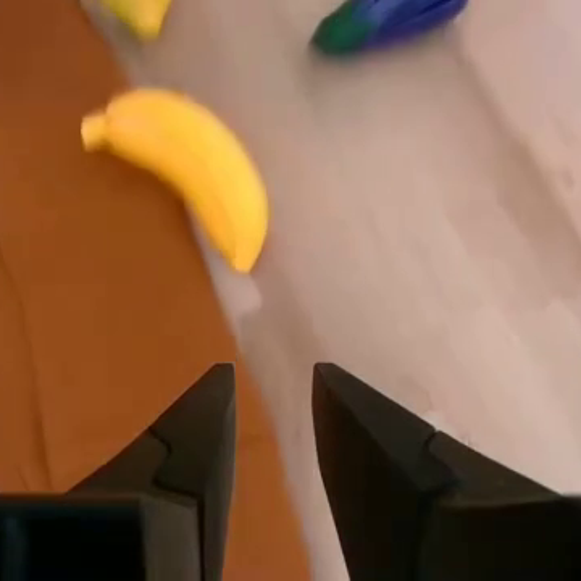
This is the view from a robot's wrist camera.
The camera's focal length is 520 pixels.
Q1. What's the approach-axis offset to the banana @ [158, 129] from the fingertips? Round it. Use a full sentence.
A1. The approach depth from the fingertips to the banana @ [158, 129] is about 0.14 metres.

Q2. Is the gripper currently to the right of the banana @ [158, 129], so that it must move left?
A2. Yes

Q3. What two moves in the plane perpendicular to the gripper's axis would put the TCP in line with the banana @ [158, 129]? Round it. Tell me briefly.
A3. Move 0.04 metres to the left and 0.04 metres up.

